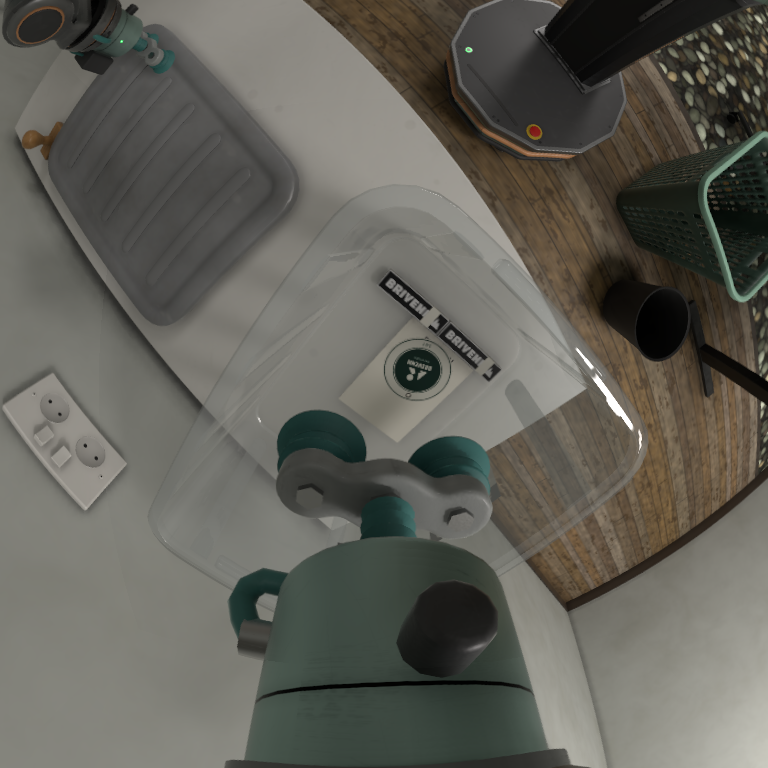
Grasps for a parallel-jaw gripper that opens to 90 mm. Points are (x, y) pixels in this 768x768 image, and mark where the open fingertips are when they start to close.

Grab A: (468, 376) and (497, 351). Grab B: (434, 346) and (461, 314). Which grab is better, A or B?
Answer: B

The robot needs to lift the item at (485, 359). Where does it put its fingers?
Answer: [[429, 339], [455, 312]]

